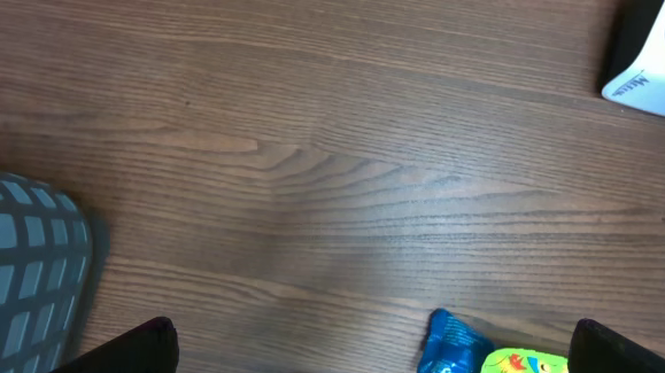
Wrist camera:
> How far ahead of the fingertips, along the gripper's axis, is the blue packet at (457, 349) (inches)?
6.2 inches
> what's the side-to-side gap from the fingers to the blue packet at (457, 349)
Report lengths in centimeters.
7.5 centimeters to the right
